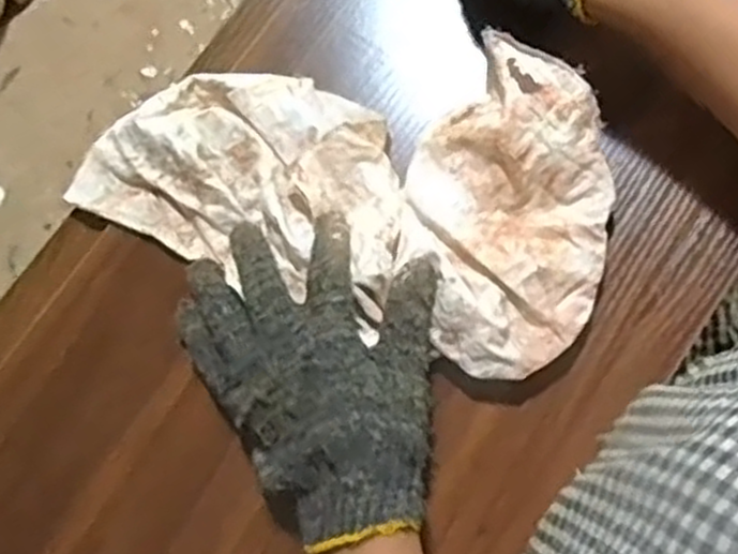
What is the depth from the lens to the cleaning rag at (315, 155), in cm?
48.1
